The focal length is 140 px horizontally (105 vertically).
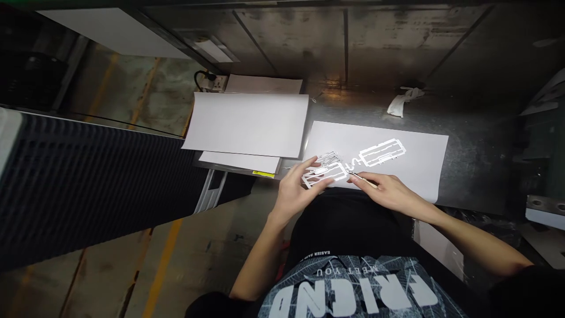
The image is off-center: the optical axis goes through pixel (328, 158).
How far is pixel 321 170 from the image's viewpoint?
283mm

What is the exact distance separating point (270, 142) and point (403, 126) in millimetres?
498

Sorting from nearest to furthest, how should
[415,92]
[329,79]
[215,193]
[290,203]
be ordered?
1. [290,203]
2. [415,92]
3. [329,79]
4. [215,193]

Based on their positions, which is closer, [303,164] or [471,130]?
[303,164]

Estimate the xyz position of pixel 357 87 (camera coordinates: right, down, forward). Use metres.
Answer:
(0.112, -0.362, 0.536)

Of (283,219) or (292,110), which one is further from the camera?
(292,110)

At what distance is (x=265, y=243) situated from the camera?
0.26 meters

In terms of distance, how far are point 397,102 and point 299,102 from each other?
0.35 metres

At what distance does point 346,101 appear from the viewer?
0.54m

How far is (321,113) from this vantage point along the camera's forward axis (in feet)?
1.78

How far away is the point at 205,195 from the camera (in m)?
0.96

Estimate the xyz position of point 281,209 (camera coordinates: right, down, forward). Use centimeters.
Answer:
(-8.3, 12.0, 25.1)

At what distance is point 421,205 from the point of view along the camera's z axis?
22.5 centimetres

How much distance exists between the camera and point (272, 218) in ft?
0.84

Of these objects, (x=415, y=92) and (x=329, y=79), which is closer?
(x=415, y=92)

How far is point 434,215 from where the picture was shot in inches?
8.68

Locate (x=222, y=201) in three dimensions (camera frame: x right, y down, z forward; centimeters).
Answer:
(-82.4, 43.6, 109.3)

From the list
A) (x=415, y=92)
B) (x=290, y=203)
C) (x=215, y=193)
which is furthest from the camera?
(x=215, y=193)

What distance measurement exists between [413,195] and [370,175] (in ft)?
0.27

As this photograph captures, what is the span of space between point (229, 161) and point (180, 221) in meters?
1.82

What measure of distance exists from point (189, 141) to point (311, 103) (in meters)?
0.54

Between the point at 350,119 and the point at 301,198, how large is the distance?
0.43 metres

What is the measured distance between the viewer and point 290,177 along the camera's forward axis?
258 mm
